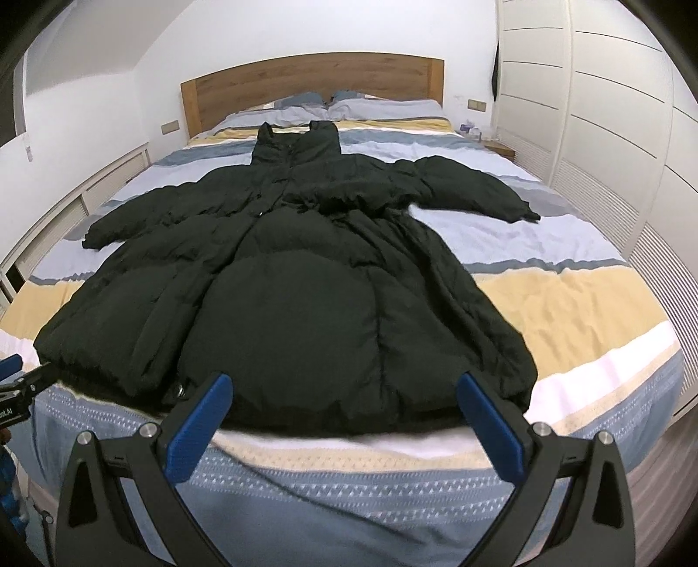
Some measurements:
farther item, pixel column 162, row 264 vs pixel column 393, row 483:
Pixel column 162, row 264.
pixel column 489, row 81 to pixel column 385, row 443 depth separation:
1.12 m.
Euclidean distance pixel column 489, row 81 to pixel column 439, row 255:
2.05 m.
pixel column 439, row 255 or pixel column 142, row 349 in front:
Pixel column 142, row 349.
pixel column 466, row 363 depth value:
0.18 m.
